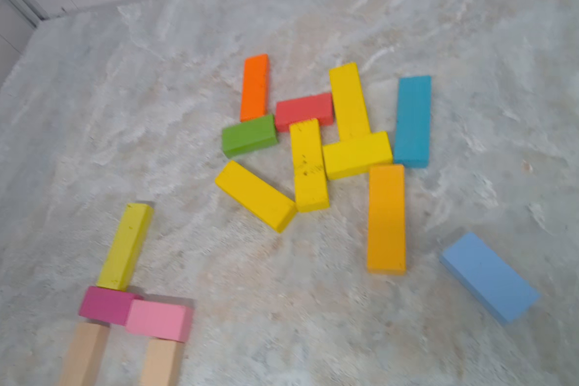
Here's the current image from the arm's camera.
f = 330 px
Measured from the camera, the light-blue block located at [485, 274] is 0.243 metres away.
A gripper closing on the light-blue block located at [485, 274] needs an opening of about 0.032 metres.
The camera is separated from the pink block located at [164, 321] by 0.304 metres.
